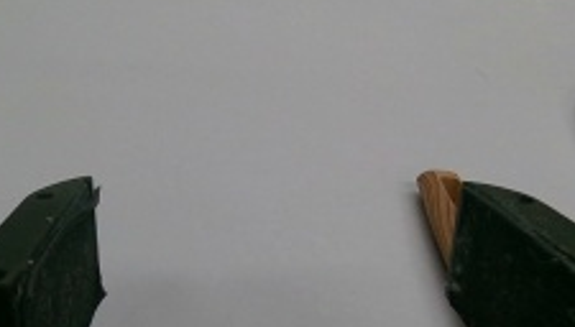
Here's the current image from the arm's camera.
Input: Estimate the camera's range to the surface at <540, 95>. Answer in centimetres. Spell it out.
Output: thirty-two centimetres
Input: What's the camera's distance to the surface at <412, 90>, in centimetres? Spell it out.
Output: twenty-nine centimetres
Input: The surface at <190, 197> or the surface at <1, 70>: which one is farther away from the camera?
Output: the surface at <1, 70>
